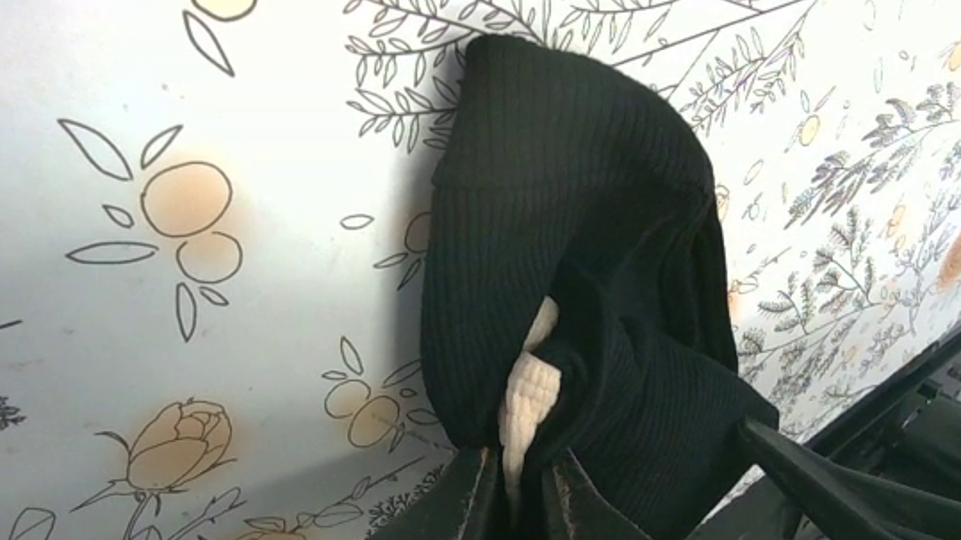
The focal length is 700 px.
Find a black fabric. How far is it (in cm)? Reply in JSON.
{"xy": [571, 198], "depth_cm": 13.7}
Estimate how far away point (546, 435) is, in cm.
13.4
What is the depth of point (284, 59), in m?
0.101
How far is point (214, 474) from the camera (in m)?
0.128
